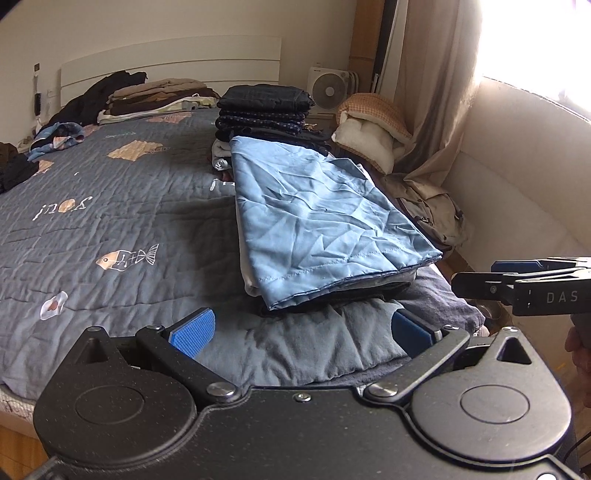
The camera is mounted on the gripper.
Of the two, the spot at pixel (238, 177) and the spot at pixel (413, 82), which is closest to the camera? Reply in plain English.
The nearer one is the spot at pixel (238, 177).
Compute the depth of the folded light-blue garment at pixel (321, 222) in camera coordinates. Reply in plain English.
It's roughly 40.5 centimetres from the lens.
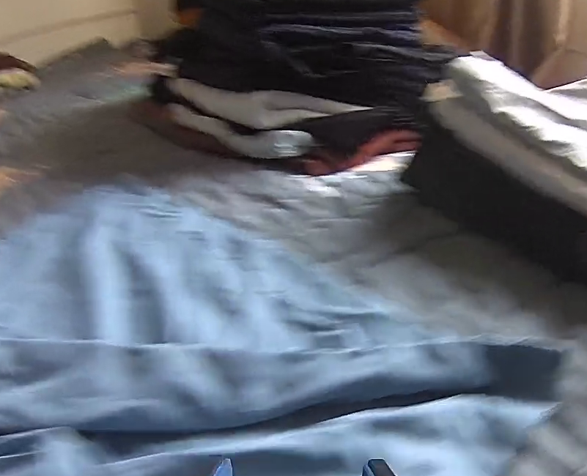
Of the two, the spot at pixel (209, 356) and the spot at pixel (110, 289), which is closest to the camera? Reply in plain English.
The nearer one is the spot at pixel (209, 356).
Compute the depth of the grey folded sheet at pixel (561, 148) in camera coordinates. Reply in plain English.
It's roughly 38.3 centimetres from the lens.
